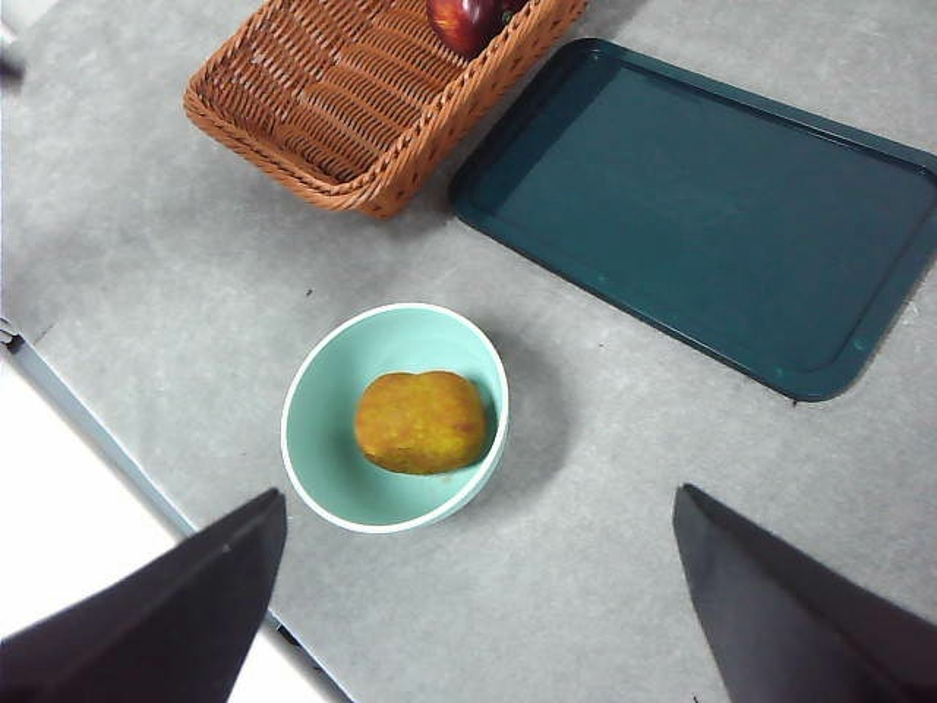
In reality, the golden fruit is 6.9cm wide.
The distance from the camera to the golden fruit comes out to 33.4cm.
